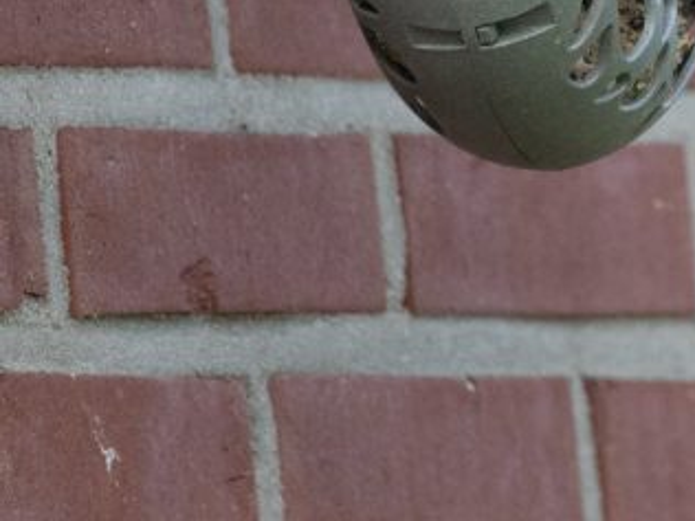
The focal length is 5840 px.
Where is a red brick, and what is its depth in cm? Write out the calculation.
Position in the image: (218, 223)
Opposite edges: (64, 214), (377, 231)
Span in pixels = √((377 − 64)² + (231 − 214)²) = 313 px
Physical span ≈ 16.0 cm
Distance from the camera = focal length × physical span / span in pixels = 5840 × 16.0 / 313 = 298.5 cm
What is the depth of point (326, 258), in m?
3.035
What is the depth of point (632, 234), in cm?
317.3
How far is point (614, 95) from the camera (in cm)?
262.8
